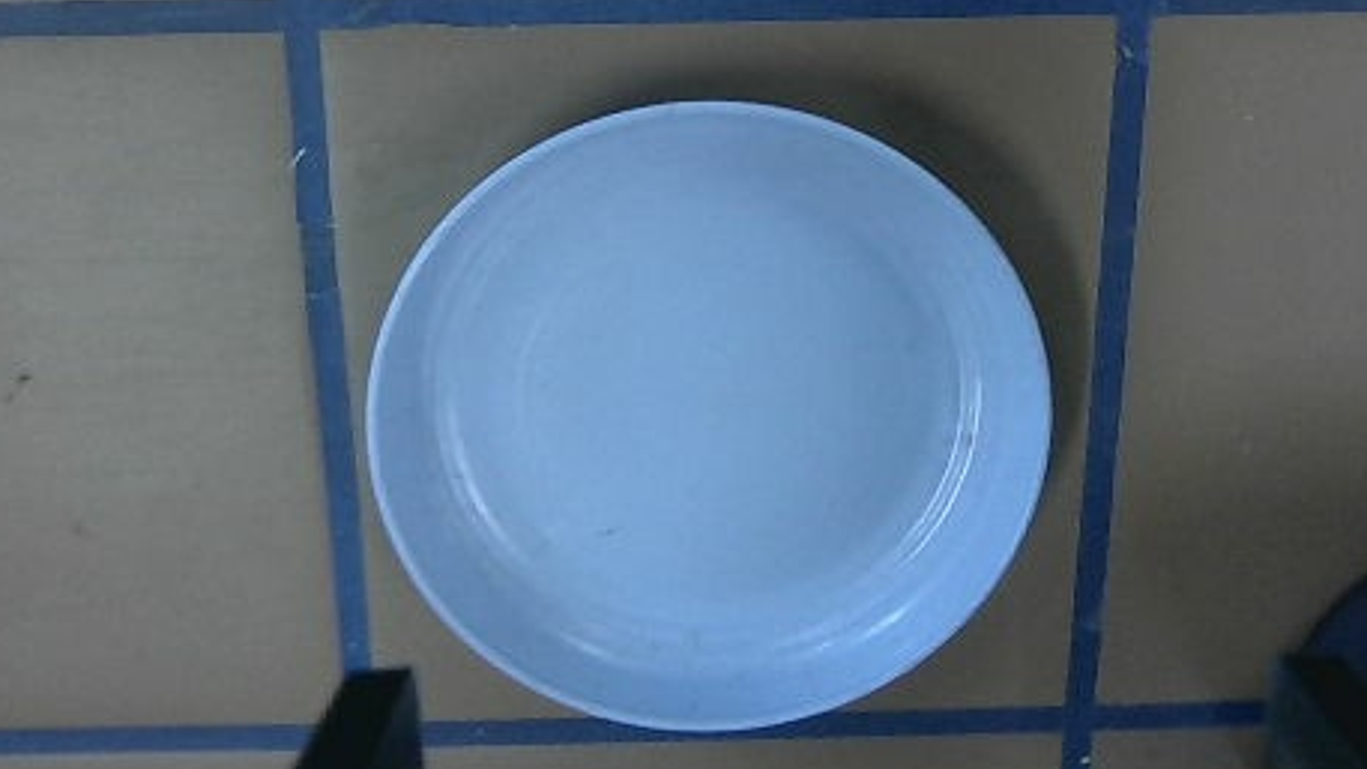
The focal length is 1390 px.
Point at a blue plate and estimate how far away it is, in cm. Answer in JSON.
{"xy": [707, 408], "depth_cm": 42.9}
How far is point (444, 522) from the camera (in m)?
0.427
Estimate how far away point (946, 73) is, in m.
0.403
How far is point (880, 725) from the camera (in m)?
0.465
